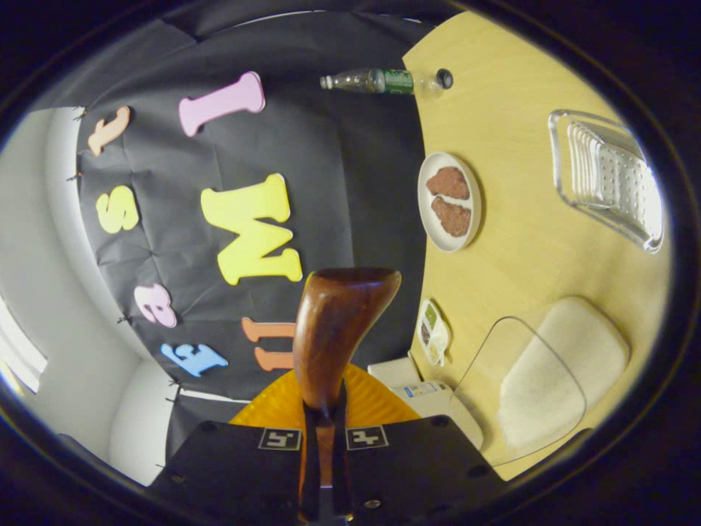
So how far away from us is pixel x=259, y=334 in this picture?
77.6 cm
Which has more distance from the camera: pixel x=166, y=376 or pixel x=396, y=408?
pixel x=166, y=376
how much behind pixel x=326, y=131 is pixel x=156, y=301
16.2 cm
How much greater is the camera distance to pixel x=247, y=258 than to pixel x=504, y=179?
41.8 cm
